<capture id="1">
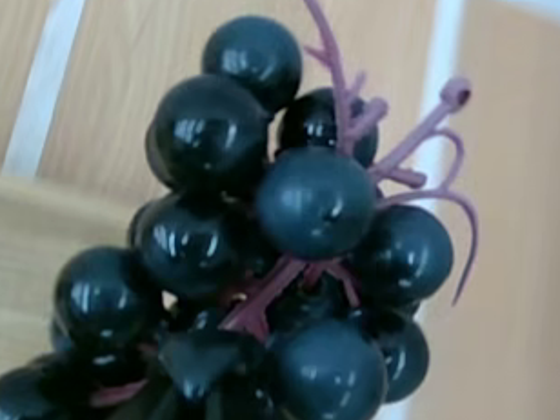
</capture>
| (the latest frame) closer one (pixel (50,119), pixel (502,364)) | pixel (50,119) |
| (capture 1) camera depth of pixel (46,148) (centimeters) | 27 |
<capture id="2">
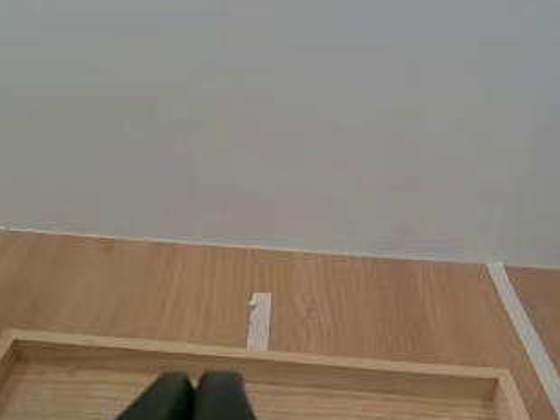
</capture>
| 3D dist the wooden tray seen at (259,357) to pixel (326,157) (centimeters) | 17 |
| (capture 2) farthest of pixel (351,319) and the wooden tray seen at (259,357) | pixel (351,319) |
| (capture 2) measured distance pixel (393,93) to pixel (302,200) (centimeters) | 10 |
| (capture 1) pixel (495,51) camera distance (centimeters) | 34 |
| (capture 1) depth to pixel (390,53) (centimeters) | 32 |
